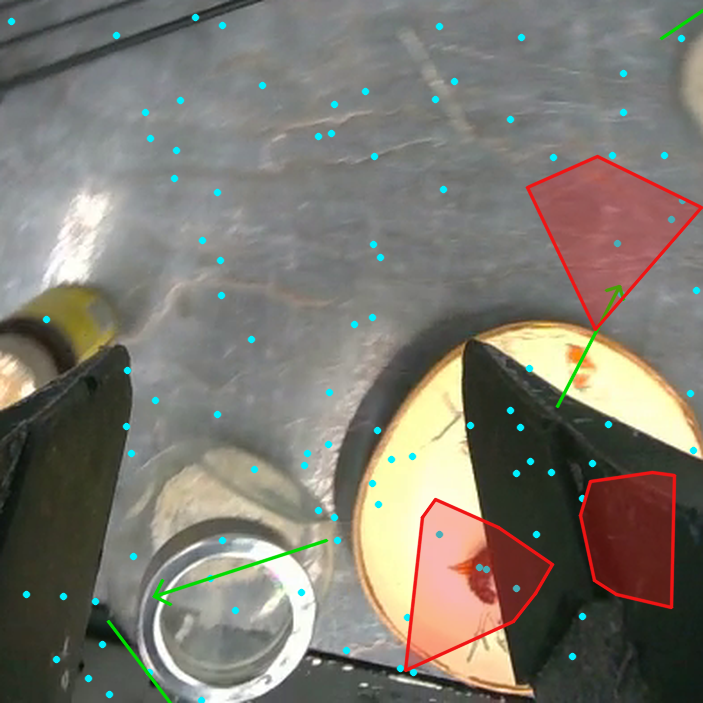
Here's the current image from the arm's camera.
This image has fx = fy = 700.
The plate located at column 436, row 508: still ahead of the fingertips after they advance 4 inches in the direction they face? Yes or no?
No
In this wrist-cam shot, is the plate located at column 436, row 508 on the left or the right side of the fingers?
To reach the plate located at column 436, row 508, the hand has to go right.
